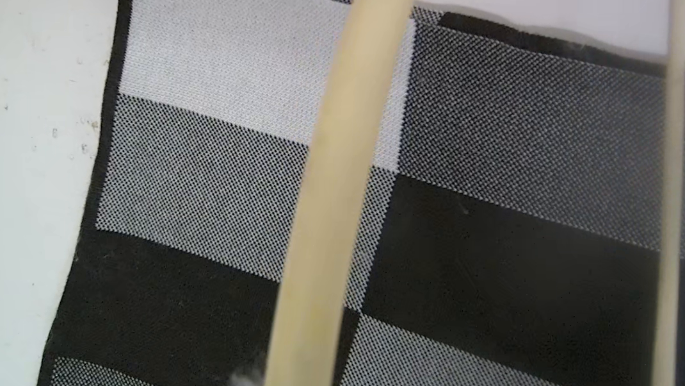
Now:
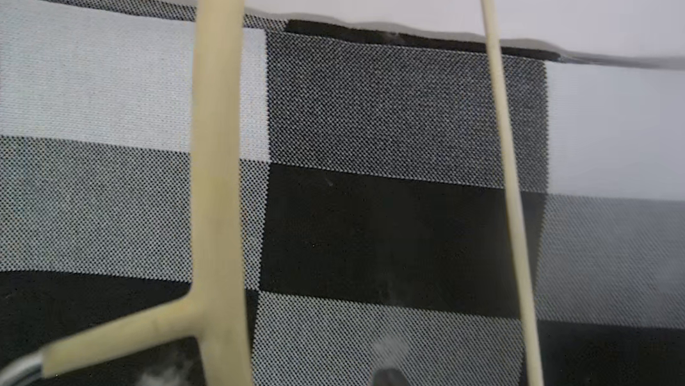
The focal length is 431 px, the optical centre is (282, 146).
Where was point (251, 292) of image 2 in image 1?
[351, 313]
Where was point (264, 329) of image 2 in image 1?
[359, 356]
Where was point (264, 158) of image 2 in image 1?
[391, 166]
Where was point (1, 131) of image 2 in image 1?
[123, 89]
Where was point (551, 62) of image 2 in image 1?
out of view
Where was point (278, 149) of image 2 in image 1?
[408, 159]
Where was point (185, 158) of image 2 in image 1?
[303, 150]
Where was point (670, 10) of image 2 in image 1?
out of view
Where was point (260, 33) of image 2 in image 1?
[410, 23]
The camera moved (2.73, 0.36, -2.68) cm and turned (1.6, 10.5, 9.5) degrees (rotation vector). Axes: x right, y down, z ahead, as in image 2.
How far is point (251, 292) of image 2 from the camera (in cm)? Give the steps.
In image 1: (351, 313)
Lens distortion: small, but non-square pixels can throw off triangulation
Estimated depth: about 26.0 cm
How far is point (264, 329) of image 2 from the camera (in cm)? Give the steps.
In image 1: (359, 356)
Lens distortion: small, but non-square pixels can throw off triangulation
Estimated depth: about 26.0 cm
